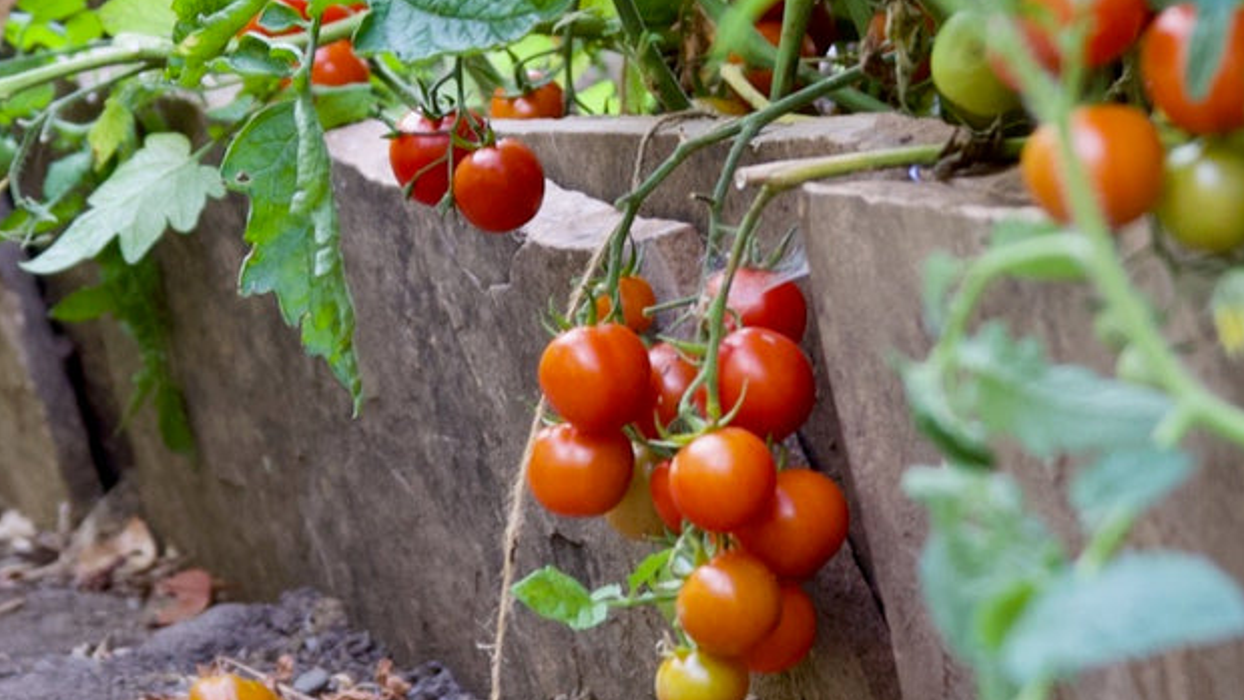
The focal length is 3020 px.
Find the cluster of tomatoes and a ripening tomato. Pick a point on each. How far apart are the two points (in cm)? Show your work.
Cluster of tomatoes: pixel (697, 474), depth ≈ 85.4 cm
Ripening tomato: pixel (1104, 161), depth ≈ 64.0 cm
Difference across the image ≈ 12.5 cm
Depth difference = 85.4 - 64.0 = 21.4 cm
Total distance = √(difference across the image² + depth difference²) = √(12.5² + 21.4²) = 24.8 cm
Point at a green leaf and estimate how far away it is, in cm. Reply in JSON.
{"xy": [293, 231], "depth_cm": 96.3}
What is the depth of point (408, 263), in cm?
118.6
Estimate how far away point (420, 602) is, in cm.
128.1
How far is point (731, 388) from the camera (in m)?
0.876
